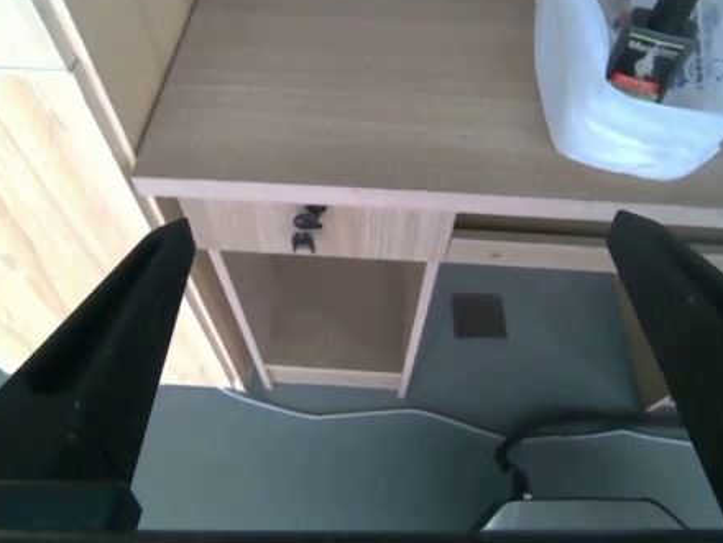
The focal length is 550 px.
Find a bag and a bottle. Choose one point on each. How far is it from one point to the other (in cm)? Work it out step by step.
Bag: pixel (641, 139), depth ≈ 46.7 cm
Bottle: pixel (653, 48), depth ≈ 50.4 cm
Offset across the image ≈ 9.8 cm
Depth offset = 50.4 − 46.7 = 3.7 cm
Straight-line distance = √(offset across the image² + depth offset²) = √(9.8² + 3.7²) = 10.5 cm
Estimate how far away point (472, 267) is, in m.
1.322
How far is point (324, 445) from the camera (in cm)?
110.0
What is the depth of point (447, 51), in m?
0.629
